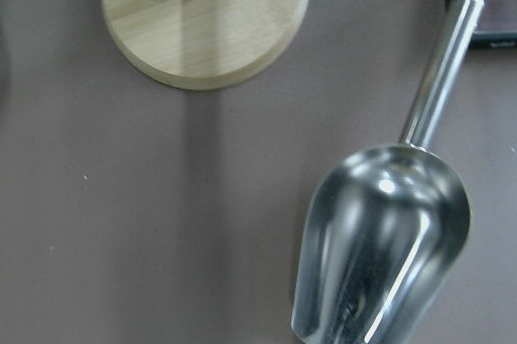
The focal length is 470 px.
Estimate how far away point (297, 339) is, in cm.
32.6
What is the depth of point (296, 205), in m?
0.33
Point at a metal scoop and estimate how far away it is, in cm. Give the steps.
Position in the image: (385, 230)
Edges: (358, 152), (469, 212)
Span in the image = √((469 - 358)² + (212 - 152)²) = 126 px
Physical span ≈ 7.5 cm
Distance = focal length · physical span / span in the image = 470 · 7.5 / 126 = 28.0 cm
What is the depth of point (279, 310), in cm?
32.7
